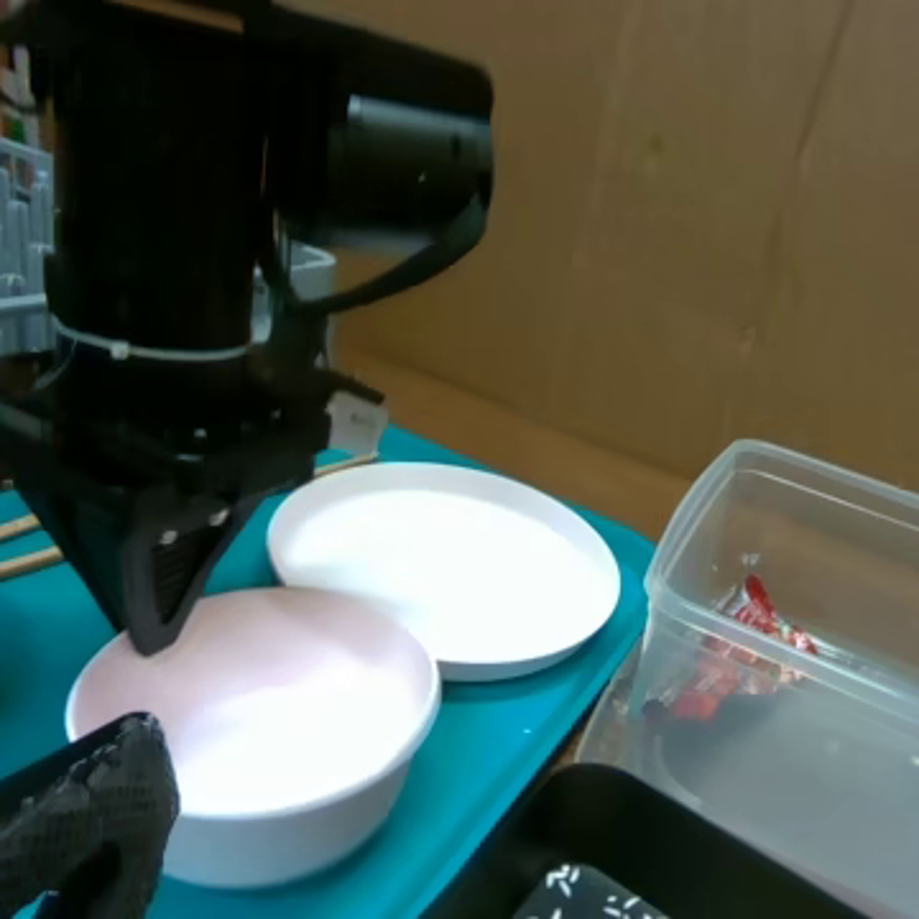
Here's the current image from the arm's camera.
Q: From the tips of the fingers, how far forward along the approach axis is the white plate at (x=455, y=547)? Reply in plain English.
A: Around 33.5cm forward.
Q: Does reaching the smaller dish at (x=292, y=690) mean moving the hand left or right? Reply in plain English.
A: Left, no doubt.
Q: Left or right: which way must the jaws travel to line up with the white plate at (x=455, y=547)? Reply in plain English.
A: Left, as far as I can tell.
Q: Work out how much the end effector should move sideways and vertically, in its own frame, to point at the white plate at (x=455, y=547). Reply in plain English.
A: Aligning the claw with the white plate at (x=455, y=547) in the tool frame takes 6.4cm left and 17.2cm down.
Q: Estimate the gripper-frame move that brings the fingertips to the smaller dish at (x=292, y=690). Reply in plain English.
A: The gripper should go 10.8cm left, 14.8cm down and 18.5cm forward.
